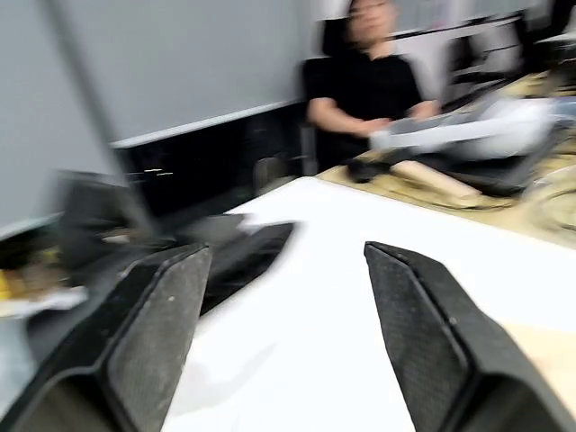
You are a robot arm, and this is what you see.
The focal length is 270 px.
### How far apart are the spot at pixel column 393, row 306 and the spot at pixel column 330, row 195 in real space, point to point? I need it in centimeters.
Roughly 48.2 centimeters.

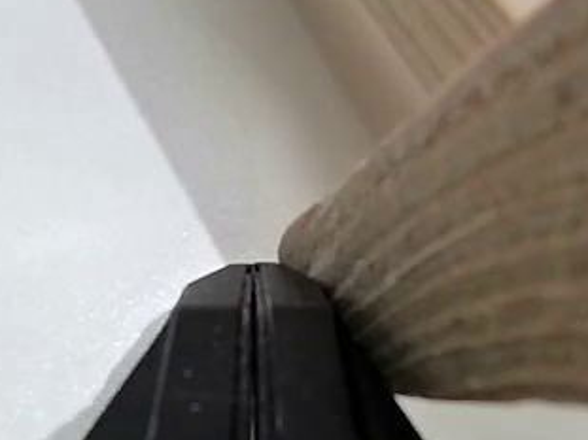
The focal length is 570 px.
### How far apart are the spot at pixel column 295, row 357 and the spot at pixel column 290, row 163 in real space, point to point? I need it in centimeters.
Roughly 6.4 centimeters.

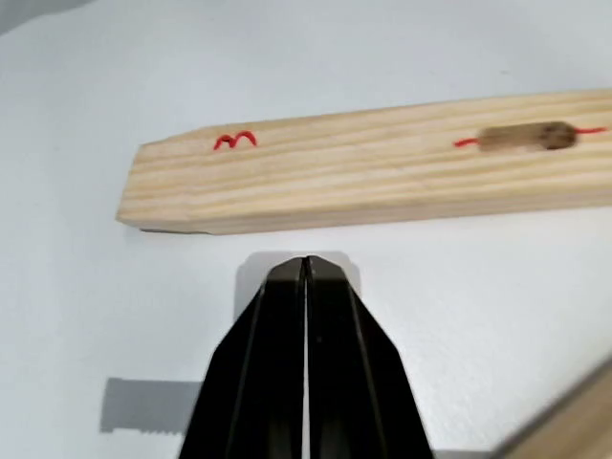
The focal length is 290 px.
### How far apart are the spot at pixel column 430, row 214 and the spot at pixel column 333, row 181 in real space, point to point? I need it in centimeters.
Roughly 4.1 centimeters.

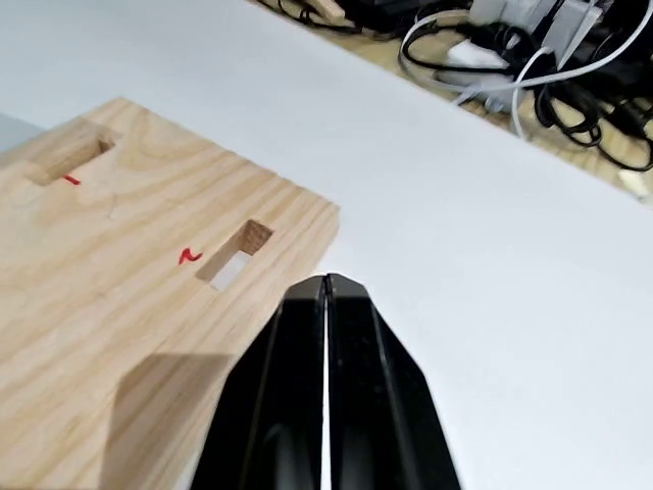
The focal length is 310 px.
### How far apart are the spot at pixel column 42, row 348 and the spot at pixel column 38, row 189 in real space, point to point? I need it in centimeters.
Roughly 8.0 centimeters.

